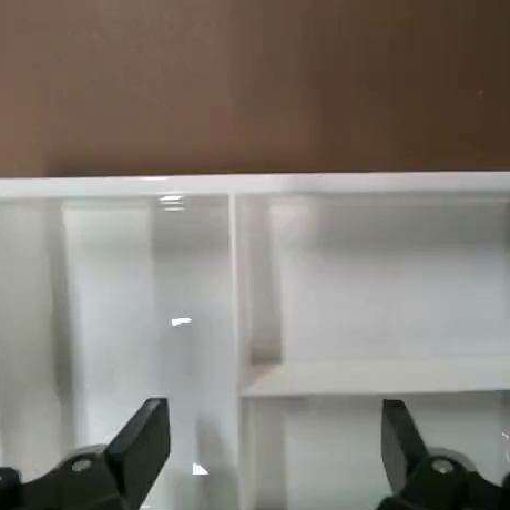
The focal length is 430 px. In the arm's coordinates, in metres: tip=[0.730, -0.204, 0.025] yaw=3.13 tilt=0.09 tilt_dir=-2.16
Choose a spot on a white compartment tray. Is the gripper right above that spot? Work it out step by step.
White compartment tray: at (277, 304)
Where the gripper would land: (278, 393)
Gap right in the image: about 0.000 m
Gap up in the image: about 0.037 m
Image right, in the arm's axes = (cos(yaw), sin(yaw)) = (cos(3.13), sin(3.13)) = (-1.000, 0.012)
Image up, in the arm's axes = (-sin(yaw), cos(yaw)) = (-0.012, -1.000)
Move = gap right * image right + gap up * image up = 0.000 * (-1.000, 0.012) + 0.037 * (-0.012, -1.000) = (0.000, -0.037) m
Goal = tip + move = (0.730, -0.204) + (0.000, -0.037) = (0.730, -0.241) m
Length of the move = sqrt(0.000^2 + (-0.037)^2) = 0.037 m
Lined up (within 0.02 m)? 0.037 >= 0.02, so no
